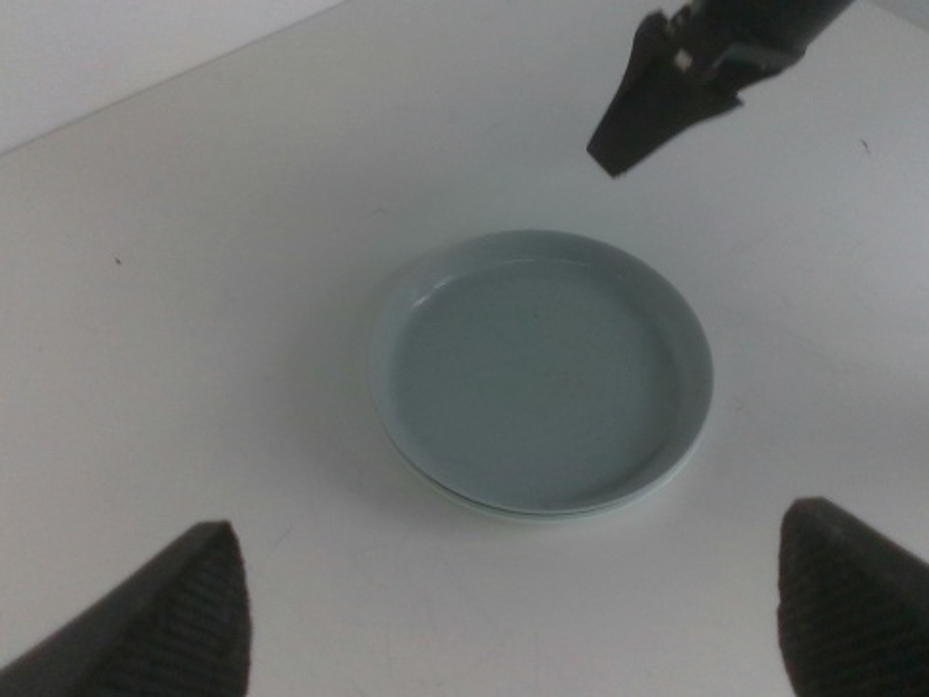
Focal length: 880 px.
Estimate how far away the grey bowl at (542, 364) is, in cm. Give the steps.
Physical span: about 18.1 cm
Opposite edges: (372, 374), (711, 374)
Span in the image = 711 - 372 = 339 px
Distance = focal length * physical span / span in the image = 880 * 18.1 / 339 = 47.0 cm
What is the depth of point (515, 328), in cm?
50.2
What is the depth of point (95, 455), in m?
0.467
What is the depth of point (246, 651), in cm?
11.9
